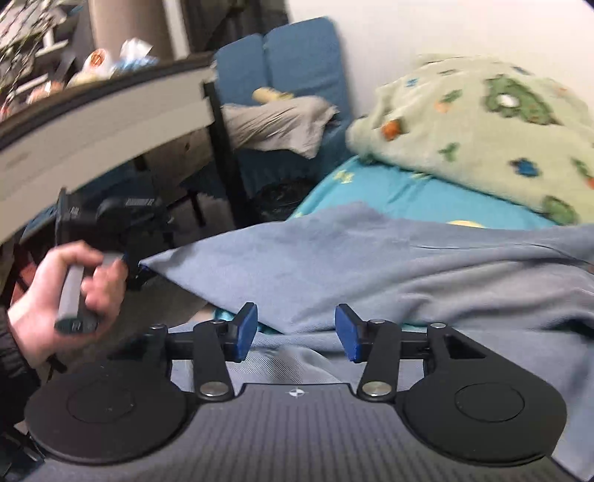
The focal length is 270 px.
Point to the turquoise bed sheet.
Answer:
[401,189]

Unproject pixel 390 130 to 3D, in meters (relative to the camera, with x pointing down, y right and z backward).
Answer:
(-0.232, 0.194, -0.519)

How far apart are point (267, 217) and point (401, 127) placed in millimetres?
458

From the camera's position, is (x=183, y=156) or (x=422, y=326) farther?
(x=183, y=156)

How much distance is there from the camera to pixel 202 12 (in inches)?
46.61

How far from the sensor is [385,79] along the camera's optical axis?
921mm

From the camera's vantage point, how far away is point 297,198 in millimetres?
900

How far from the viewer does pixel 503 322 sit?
7.51 inches

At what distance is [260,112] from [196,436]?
916mm

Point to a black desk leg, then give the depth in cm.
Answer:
(227, 156), 69.3 cm

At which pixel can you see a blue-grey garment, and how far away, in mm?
(371, 260), 310 mm

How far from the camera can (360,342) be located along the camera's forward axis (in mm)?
90

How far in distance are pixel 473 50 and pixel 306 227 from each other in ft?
3.165

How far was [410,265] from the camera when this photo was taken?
0.271 meters

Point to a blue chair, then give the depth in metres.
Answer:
(297, 67), 0.991 metres

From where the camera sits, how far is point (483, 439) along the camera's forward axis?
3.3 cm

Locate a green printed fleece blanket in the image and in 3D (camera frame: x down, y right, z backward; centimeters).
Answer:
[483,122], at (-23.2, 36.1, -41.3)

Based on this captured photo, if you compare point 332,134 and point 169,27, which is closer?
point 332,134

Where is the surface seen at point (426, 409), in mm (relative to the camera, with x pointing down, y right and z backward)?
(35, 27, -46)

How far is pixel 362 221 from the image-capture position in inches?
14.37

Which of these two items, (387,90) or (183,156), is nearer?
(387,90)

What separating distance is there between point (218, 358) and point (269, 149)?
0.830 meters
